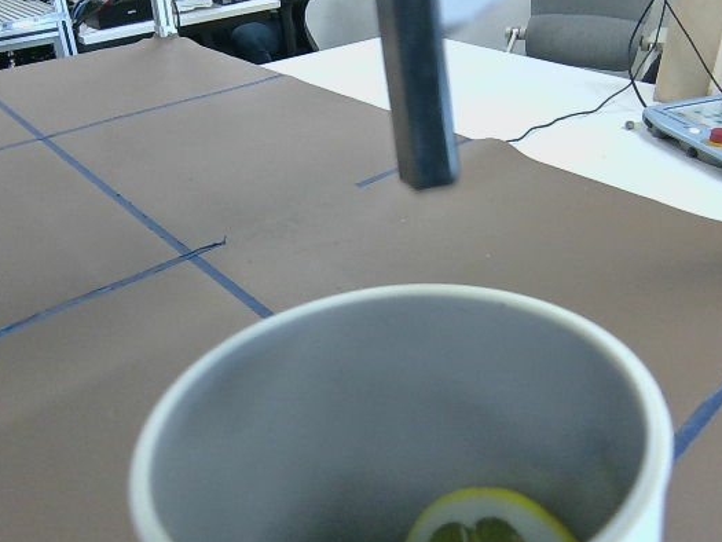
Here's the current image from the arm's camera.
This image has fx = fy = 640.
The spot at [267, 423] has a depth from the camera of 152 millimetres.
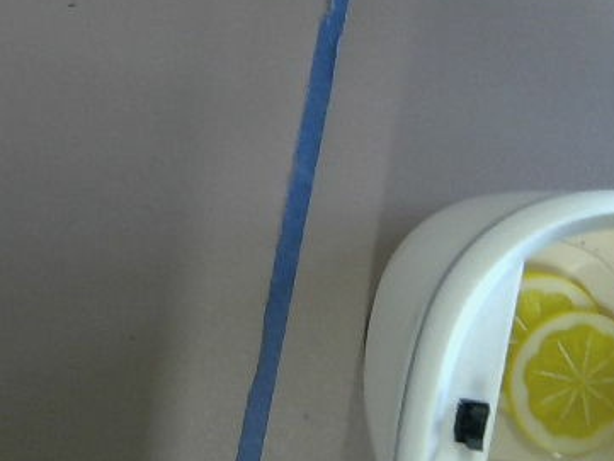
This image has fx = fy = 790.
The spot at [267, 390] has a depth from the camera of 340 millimetres.
